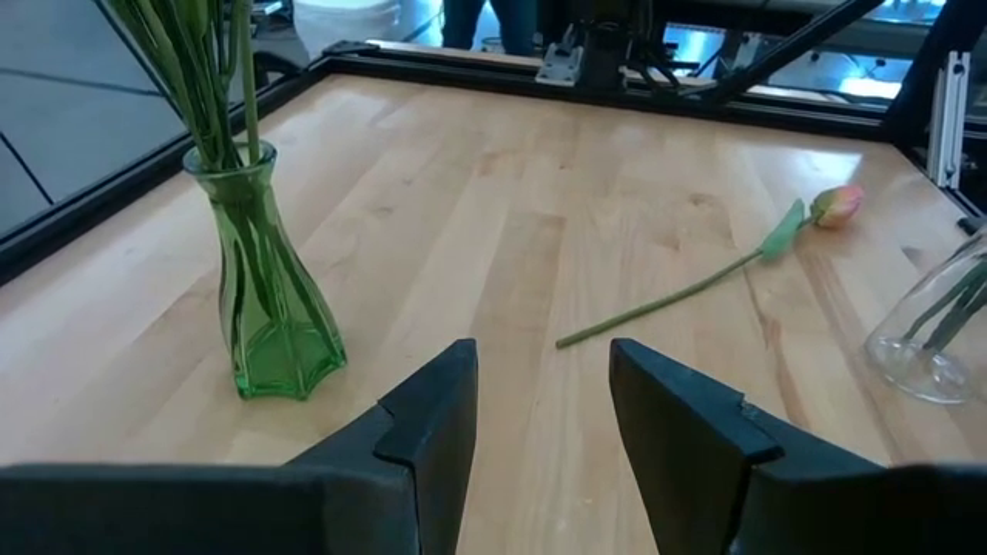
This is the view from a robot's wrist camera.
Q: In a nearest-first ordering of the pink tulip seen at column 838, row 201 and the green vase seen at column 279, row 324 by distance from the camera, would placing the green vase seen at column 279, row 324 second be wrong or correct?
a. wrong b. correct
A: a
Q: To decrease the gap between the green vase seen at column 279, row 324 and the pink tulip seen at column 838, row 201 by moving only the green vase seen at column 279, row 324, do I sweep it right or left in the image?
a. right b. left
A: a
Q: If someone named the wrong side of the green vase seen at column 279, row 324 for the pink tulip seen at column 838, row 201 from the camera's view, which side would the error say: right or left?
a. left b. right
A: a
Q: If the camera's view of one object were obstructed by the other after lining them up, which would be getting obstructed, the pink tulip seen at column 838, row 201 or the green vase seen at column 279, row 324?
a. the green vase b. the pink tulip
A: b
